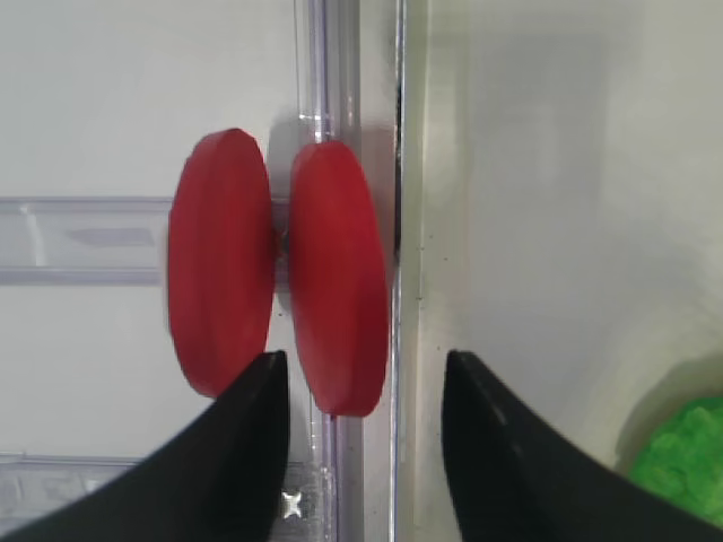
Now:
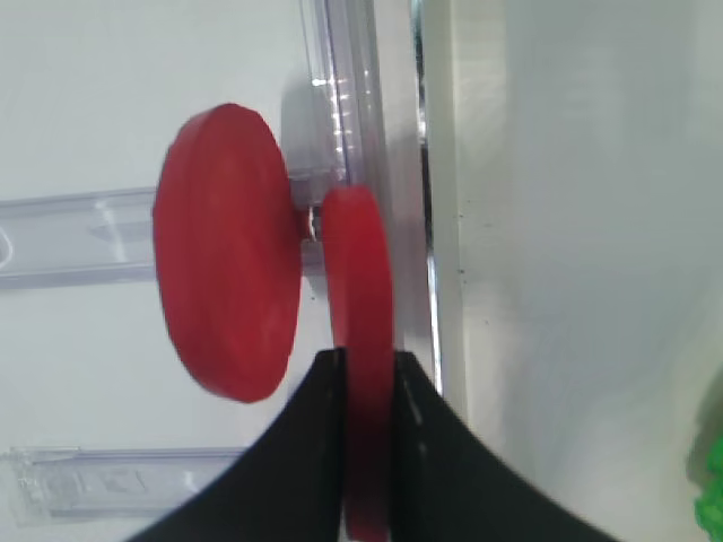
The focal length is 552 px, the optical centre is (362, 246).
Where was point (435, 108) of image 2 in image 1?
[408, 153]
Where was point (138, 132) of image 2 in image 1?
[130, 146]
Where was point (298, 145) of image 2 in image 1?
[280, 172]
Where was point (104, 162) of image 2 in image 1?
[92, 170]
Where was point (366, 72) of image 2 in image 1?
[350, 114]
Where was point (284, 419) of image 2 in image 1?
on the gripper
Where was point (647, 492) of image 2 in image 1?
hidden
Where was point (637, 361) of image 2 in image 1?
[565, 389]
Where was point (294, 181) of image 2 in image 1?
[275, 203]
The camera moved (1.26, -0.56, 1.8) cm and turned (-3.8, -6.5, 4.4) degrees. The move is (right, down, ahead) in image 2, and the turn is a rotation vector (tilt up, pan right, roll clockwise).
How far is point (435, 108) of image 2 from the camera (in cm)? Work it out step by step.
Match in image 1: (408, 153)
Lens distortion: small
With the camera's turn undone = (408, 153) rotated by (3.8, 6.5, -4.4) degrees = (464, 107)
Parallax in x = 464 − 435 = 29 px
Pixels from centre = 464 − 362 = 102 px
Depth = (focal length × move right − pixels from centre × move ahead) ÷ parallax = (552 × 1.26 − 102 × 1.8) ÷ 29 = (695.52 − 183.6) ÷ 29 = 511.92 ÷ 29 = 17.7 cm
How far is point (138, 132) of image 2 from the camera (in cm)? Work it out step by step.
Match in image 1: (130, 146)
Lens distortion: small
With the camera's turn undone = (130, 146) rotated by (3.8, 6.5, -4.4) degrees = (190, 128)
Parallax in x = 190 − 138 = 52 px
Pixels from centre = 190 − 362 = -172 px
Depth = (focal length × move right − pixels from centre × move ahead) ÷ parallax = (552 × 1.26 − (-172) × 1.8) ÷ 52 = (695.52 − (-309.6)) ÷ 52 = 1005.12 ÷ 52 = 19.3 cm
